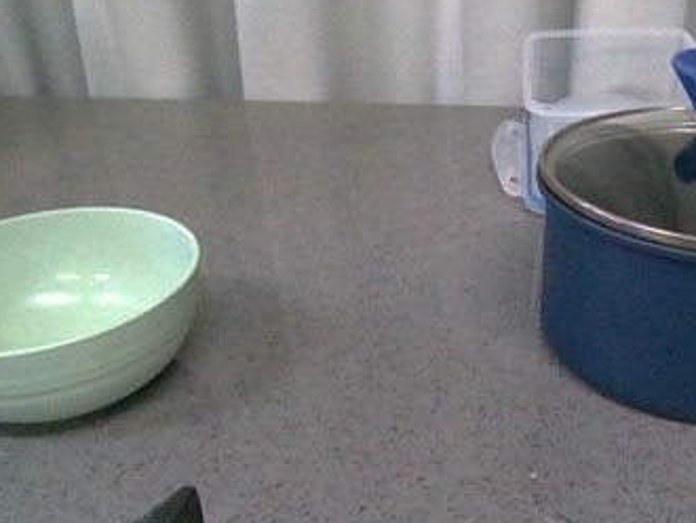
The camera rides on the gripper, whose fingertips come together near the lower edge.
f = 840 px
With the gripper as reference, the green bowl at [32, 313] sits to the left.
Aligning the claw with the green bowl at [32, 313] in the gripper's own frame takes 22.3 cm left and 13.3 cm down.
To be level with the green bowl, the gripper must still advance 28.4 cm.
